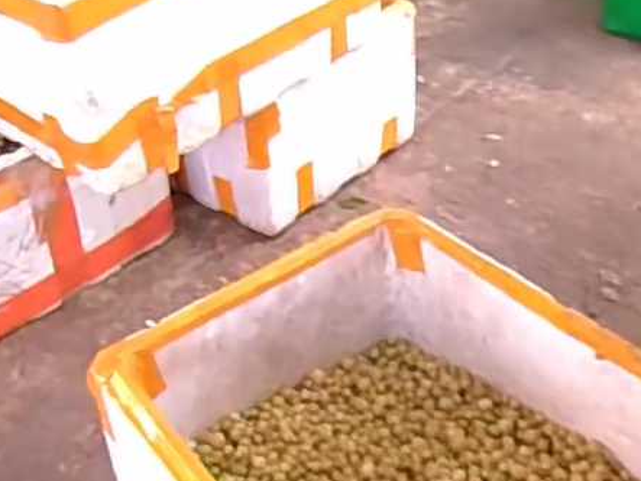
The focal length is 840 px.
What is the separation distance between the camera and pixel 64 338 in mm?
1268

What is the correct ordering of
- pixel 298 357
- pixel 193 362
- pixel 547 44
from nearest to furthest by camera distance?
pixel 193 362 → pixel 298 357 → pixel 547 44

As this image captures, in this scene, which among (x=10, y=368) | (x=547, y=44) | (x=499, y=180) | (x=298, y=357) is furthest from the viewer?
(x=547, y=44)

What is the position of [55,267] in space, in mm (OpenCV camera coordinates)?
(-407, 40, 1271)

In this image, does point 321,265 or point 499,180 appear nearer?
point 321,265

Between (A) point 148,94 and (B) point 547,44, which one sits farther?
(B) point 547,44

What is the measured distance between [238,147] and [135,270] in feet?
0.88

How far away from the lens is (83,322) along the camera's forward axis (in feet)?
4.30

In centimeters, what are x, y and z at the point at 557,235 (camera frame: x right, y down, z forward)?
(39.6, -1.4, 146.5)

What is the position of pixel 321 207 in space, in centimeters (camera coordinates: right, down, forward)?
(0.0, -6.1, 151.3)

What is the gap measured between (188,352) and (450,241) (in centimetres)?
32.7

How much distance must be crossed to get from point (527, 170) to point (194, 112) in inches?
29.13

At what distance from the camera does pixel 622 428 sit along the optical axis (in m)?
0.91

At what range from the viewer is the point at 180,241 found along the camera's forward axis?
145.6 cm

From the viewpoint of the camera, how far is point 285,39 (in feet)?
3.99

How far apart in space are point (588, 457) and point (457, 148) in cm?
82.5

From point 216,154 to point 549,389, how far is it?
27.74 inches

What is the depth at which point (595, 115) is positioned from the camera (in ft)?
5.69

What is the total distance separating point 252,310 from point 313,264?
94 mm

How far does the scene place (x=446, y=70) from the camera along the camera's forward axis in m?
1.90

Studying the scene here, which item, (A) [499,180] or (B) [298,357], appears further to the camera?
(A) [499,180]

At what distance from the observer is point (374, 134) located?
5.052ft

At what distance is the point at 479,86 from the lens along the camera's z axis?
1849mm
